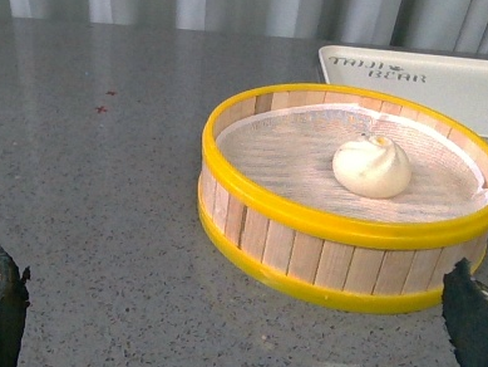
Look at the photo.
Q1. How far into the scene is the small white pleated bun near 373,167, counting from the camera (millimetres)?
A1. About 369 millimetres

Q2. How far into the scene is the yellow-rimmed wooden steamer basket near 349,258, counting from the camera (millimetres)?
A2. About 300 millimetres

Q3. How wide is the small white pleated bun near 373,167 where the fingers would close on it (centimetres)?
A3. About 5.9 centimetres

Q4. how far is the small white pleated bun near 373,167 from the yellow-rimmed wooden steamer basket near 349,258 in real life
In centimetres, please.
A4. About 9.8 centimetres

